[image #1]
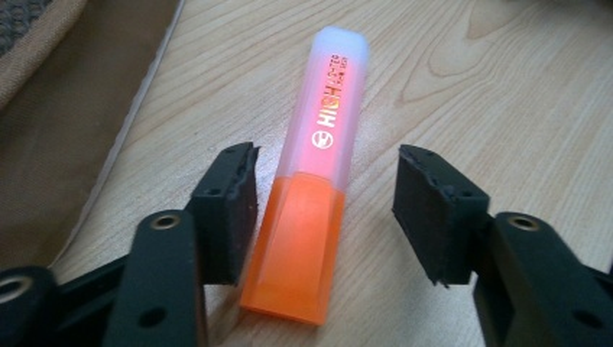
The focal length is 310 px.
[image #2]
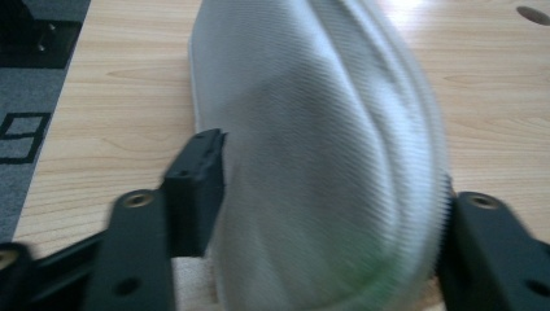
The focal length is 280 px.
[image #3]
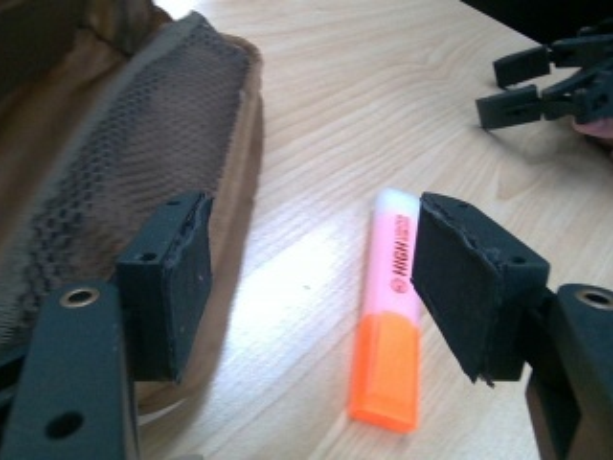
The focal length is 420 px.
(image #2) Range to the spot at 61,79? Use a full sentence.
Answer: Looking through the camera, the spot at 61,79 is about 98.8 centimeters away.
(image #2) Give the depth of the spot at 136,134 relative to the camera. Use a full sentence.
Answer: The spot at 136,134 appears at a camera distance of 18.2 centimeters.
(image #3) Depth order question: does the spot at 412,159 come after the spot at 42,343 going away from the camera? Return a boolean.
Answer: true
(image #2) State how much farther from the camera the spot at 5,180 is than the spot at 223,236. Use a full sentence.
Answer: Along the optical axis, the spot at 5,180 is offset behind the spot at 223,236 by 65.0 centimeters.
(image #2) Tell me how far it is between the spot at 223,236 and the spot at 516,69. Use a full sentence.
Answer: A straight line from the spot at 223,236 to the spot at 516,69 would be 35.8 centimeters long.
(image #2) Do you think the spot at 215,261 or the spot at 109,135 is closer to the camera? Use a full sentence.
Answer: From the camera's viewpoint, the closer of the spot at 215,261 and the spot at 109,135 is the spot at 215,261.
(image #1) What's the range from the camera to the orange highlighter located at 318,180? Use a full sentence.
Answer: The orange highlighter located at 318,180 is at a depth of 10.1 centimeters.
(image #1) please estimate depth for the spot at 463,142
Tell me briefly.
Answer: The depth of the spot at 463,142 is 13.7 centimeters.
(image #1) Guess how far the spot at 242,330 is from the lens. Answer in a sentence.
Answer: The distance from the camera to the spot at 242,330 comes out to 9.0 centimeters.
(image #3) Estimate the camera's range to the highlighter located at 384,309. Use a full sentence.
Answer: Looking through the camera, the highlighter located at 384,309 is about 17.7 centimeters away.
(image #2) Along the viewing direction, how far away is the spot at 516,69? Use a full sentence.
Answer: The z-distance from the camera to the spot at 516,69 is 30.0 centimeters.
